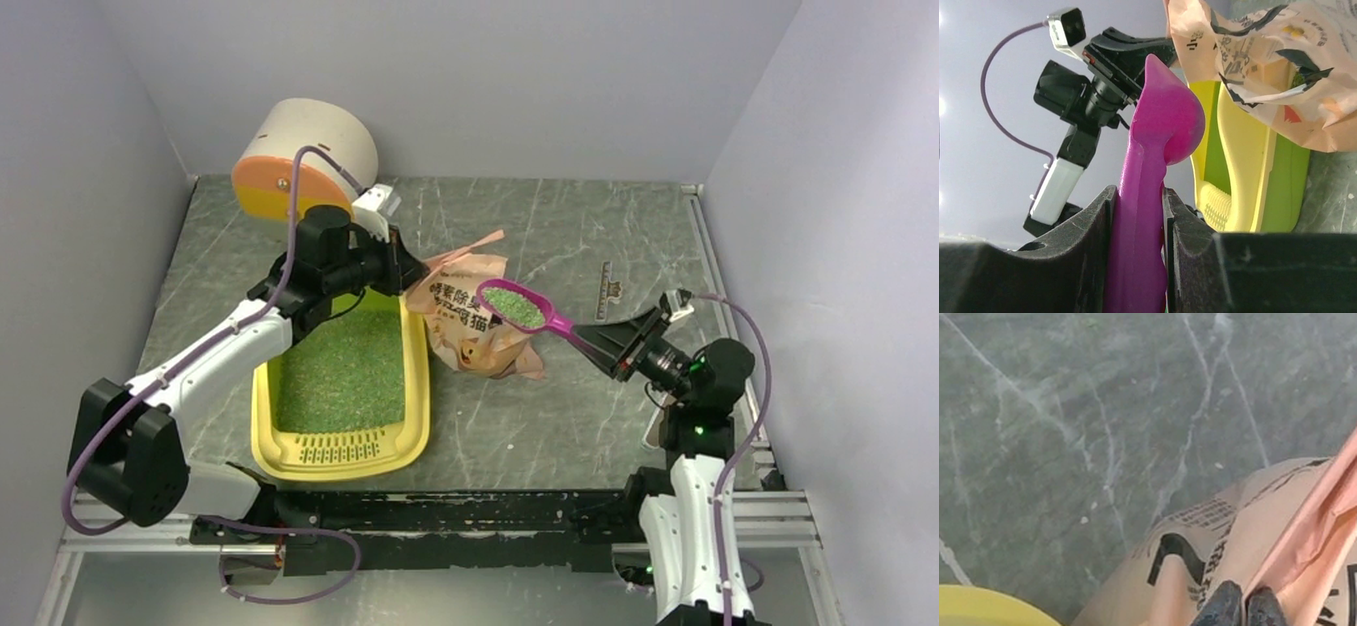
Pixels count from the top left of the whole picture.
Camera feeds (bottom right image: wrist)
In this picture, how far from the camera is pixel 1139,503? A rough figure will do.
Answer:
38 cm
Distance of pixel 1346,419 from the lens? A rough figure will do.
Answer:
44 cm
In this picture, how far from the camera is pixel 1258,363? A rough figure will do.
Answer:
43 cm
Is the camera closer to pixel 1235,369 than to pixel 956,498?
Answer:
No
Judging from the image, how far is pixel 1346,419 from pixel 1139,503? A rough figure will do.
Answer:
17 cm
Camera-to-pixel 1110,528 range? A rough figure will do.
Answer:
37 cm
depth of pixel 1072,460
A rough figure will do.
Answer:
38 cm
